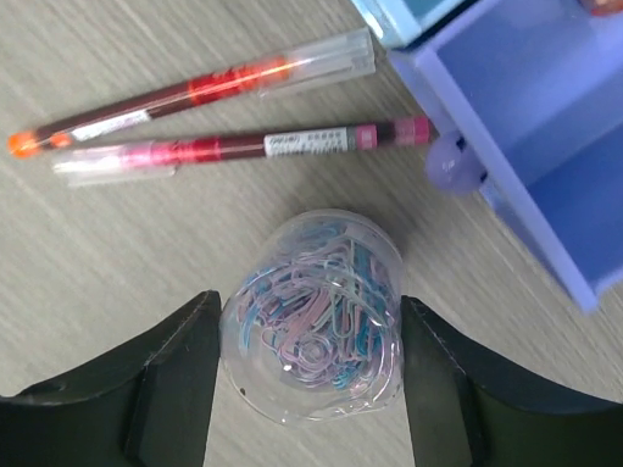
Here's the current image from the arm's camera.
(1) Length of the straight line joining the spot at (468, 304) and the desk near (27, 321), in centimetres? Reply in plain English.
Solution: 19.9 cm
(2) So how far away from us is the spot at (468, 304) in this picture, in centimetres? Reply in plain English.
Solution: Somewhere near 19.8 cm.
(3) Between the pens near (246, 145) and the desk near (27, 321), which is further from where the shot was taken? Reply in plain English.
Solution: The desk, it's more distant.
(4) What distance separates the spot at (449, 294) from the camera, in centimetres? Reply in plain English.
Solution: Maybe 19.7 cm.
